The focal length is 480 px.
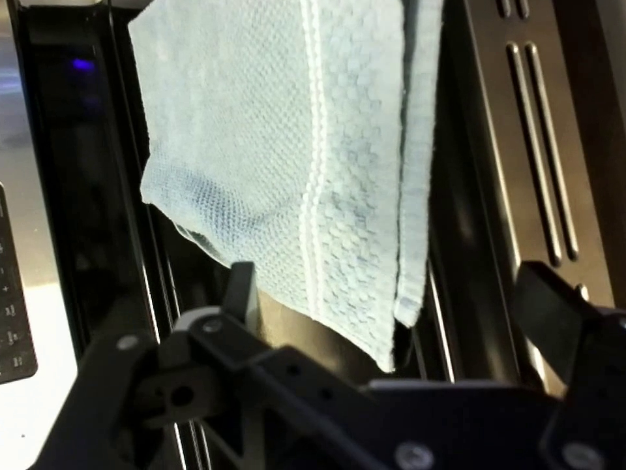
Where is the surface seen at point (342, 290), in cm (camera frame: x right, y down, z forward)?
(1.5, 2.8, 24.2)

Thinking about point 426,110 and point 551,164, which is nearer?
point 426,110

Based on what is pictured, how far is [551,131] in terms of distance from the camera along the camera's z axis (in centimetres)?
23.3

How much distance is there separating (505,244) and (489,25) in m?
0.10

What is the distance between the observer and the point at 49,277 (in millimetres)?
588

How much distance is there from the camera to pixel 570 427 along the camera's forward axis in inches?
2.94

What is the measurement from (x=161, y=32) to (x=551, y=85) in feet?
1.02

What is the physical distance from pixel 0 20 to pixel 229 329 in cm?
67.2

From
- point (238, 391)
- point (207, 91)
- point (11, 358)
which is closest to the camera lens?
point (238, 391)

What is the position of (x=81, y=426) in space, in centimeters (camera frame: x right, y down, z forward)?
(-4.0, 3.3, 8.2)

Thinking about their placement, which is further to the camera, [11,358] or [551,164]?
[11,358]

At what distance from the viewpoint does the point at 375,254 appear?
212 mm

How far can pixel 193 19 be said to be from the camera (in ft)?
1.08

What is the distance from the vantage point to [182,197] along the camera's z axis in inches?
14.70

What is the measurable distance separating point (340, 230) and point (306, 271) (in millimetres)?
44

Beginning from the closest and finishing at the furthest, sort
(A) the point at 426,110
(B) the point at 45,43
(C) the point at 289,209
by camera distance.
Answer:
(A) the point at 426,110 → (C) the point at 289,209 → (B) the point at 45,43

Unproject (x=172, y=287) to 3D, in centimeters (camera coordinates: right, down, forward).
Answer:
(-20.3, 7.6, 68.3)

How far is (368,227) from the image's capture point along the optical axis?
0.21 m

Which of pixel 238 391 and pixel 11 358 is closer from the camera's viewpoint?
pixel 238 391

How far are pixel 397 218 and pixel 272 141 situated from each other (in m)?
0.10

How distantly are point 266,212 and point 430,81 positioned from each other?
137mm

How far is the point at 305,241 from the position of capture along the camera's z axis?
0.25m

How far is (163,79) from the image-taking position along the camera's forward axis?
0.43 meters
